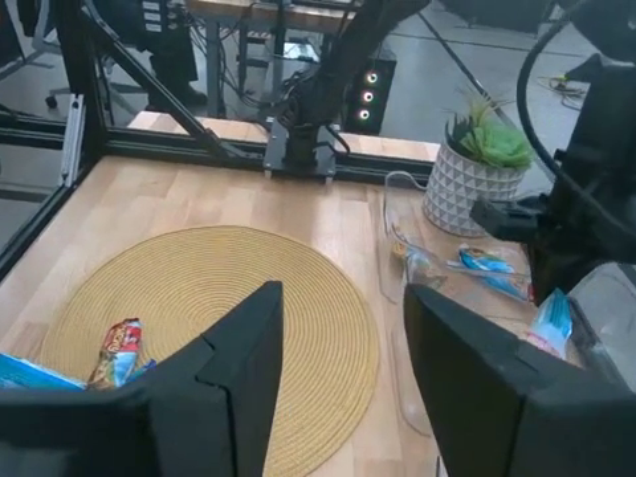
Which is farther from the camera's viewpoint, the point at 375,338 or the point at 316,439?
the point at 375,338

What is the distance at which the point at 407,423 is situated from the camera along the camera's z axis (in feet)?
1.44

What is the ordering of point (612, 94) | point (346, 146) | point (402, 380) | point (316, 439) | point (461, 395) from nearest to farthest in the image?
1. point (461, 395)
2. point (612, 94)
3. point (316, 439)
4. point (402, 380)
5. point (346, 146)

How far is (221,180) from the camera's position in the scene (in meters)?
0.73

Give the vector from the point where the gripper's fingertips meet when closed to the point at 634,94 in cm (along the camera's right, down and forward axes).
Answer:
(22.9, -12.5, 21.5)

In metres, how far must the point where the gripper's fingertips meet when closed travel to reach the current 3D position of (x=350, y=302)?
0.45

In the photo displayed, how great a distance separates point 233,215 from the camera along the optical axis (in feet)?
2.18

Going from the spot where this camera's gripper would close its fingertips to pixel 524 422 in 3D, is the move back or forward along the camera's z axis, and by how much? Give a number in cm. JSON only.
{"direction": "back", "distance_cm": 5.2}

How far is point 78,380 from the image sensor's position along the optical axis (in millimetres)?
413

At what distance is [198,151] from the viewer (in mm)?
764

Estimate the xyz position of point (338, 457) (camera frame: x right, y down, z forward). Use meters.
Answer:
(0.019, 0.204, 0.401)

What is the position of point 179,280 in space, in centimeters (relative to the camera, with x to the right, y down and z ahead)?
(-17.7, 5.3, 54.2)

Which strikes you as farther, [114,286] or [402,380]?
[114,286]

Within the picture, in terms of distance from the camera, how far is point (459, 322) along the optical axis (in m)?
0.08

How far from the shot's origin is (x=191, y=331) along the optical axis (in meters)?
0.48

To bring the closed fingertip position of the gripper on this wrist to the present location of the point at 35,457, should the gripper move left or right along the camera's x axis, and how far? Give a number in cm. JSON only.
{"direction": "left", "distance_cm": 3.1}

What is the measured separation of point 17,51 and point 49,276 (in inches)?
136.93

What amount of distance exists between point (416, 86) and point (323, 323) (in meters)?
3.68

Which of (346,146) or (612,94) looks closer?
(612,94)

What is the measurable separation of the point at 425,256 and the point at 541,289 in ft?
0.67

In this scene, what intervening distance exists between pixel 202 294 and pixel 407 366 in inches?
10.22

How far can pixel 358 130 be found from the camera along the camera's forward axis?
2897 millimetres

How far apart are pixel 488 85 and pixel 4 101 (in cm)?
392.6

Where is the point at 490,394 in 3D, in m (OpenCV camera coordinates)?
(0.026, 0.023, 0.065)

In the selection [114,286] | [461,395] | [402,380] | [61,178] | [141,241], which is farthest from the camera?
[61,178]

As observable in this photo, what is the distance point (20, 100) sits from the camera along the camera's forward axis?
8.919 feet

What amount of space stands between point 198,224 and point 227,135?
0.28 metres
